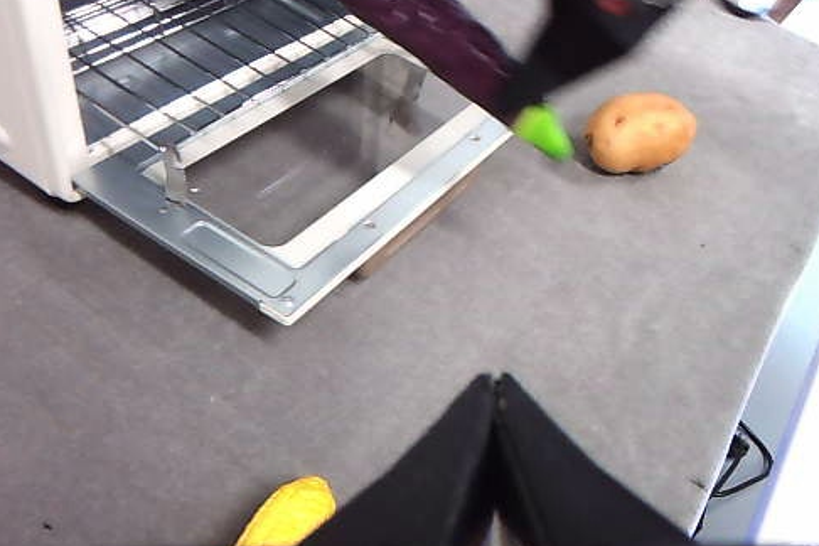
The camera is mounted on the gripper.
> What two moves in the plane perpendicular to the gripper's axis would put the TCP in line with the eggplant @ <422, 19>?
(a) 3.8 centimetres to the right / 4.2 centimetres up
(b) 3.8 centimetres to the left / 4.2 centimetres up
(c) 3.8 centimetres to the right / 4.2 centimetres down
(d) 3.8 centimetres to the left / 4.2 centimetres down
(b)
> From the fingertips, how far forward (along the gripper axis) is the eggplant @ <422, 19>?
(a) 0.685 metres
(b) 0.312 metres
(b)
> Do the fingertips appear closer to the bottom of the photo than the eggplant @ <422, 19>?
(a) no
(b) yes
(b)
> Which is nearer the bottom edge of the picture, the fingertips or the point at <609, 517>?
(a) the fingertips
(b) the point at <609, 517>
(b)
